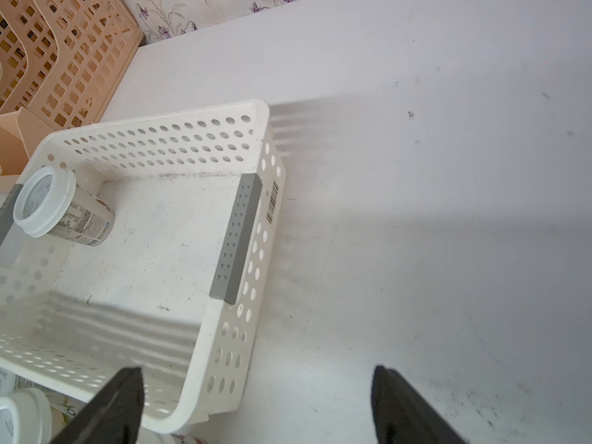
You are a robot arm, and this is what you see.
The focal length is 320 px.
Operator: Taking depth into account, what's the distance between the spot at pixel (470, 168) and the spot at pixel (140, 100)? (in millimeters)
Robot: approx. 443 mm
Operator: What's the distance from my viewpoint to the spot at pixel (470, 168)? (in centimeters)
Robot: approx. 26.2 cm
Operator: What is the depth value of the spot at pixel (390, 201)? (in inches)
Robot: approx. 10.6 in
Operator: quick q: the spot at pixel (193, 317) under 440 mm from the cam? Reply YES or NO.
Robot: YES
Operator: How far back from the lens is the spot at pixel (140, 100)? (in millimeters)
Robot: approx. 457 mm
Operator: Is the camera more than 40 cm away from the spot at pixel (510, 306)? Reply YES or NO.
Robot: NO
